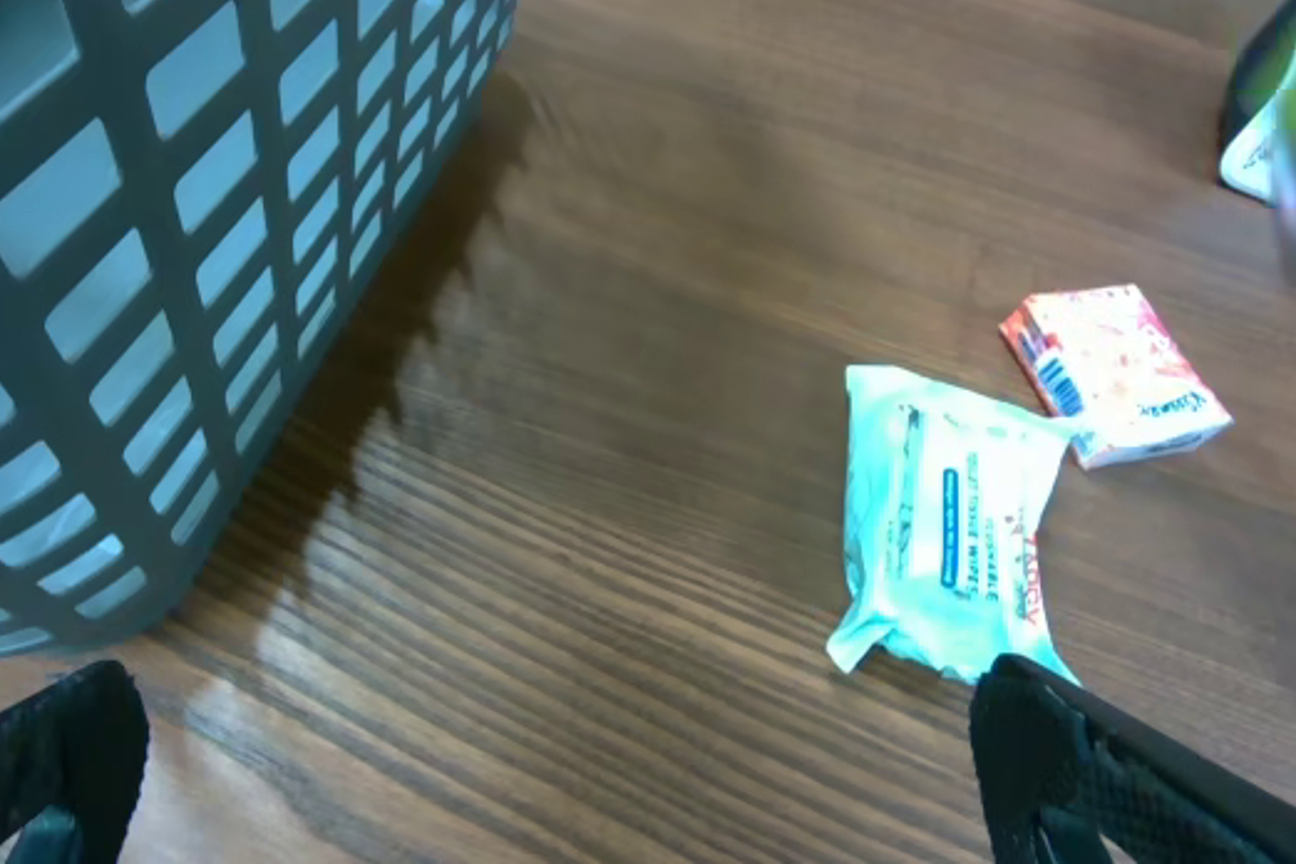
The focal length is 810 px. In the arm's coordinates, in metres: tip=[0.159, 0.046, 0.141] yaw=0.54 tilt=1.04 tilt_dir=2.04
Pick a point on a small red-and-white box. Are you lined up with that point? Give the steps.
Small red-and-white box: at (1116, 376)
Where the gripper would land if lowered straight down: (488, 841)
Gap right in the image ≈ 0.238 m
Gap up in the image ≈ 0.165 m
Image right, in the arm's axes = (cos(yaw), sin(yaw)) = (cos(0.54), sin(0.54)) = (0.858, 0.514)
Image up, in the arm's axes = (-sin(yaw), cos(yaw)) = (-0.514, 0.858)
Move = gap right × image right + gap up × image up = 0.238 × (0.858, 0.514) + 0.165 × (-0.514, 0.858) = (0.119, 0.264) m
New position = tip + move = (0.159, 0.046) + (0.119, 0.264) = (0.278, 0.310) m
Length of the move = √(0.119² + 0.264²) = 0.290 m
Lined up (within 0.02 m)? 0.290 ≥ 0.02, so no
